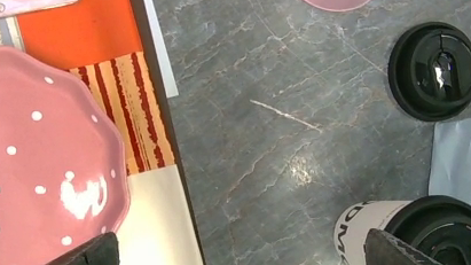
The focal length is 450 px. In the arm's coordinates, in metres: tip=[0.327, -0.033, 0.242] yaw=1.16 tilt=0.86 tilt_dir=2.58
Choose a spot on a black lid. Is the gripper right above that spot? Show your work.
Black lid: at (434, 61)
Where the gripper would land: (197, 198)
Offset right in the picture ~ 0.208 m
Offset up in the picture ~ 0.117 m
Picture right, in the arm's axes = (cos(yaw), sin(yaw)) = (cos(1.16), sin(1.16)) = (0.399, 0.917)
Picture up, in the arm's axes = (-sin(yaw), cos(yaw)) = (-0.917, 0.399)
Move = offset right * picture right + offset up * picture up = 0.208 * (0.399, 0.917) + 0.117 * (-0.917, 0.399) = (-0.024, 0.237) m
Goal = tip + move = (0.327, -0.033) + (-0.024, 0.237) = (0.303, 0.204) m
Length of the move = sqrt((-0.024)**2 + 0.237**2) = 0.238 m
Lined up (within 0.02 m)? 0.238 >= 0.02, so no
